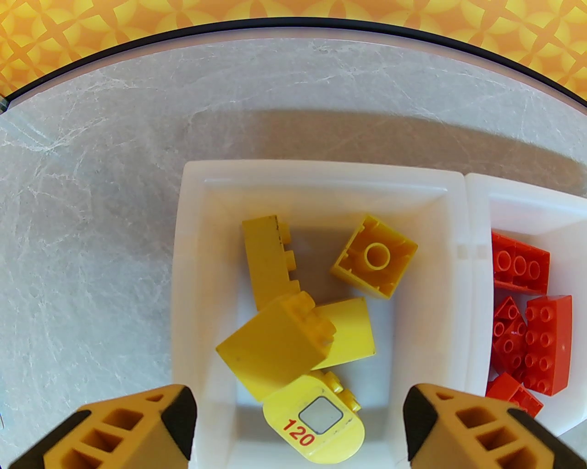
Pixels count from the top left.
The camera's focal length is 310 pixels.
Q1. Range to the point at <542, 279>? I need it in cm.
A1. 15.8 centimeters

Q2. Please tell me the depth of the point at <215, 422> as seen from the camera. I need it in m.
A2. 0.128 meters

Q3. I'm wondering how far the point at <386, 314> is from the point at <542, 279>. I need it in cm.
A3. 12.1 centimeters

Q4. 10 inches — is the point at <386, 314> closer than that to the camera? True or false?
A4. true

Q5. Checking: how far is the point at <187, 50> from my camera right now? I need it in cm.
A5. 22.4 centimeters

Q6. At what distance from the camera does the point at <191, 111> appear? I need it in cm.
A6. 21.1 centimeters

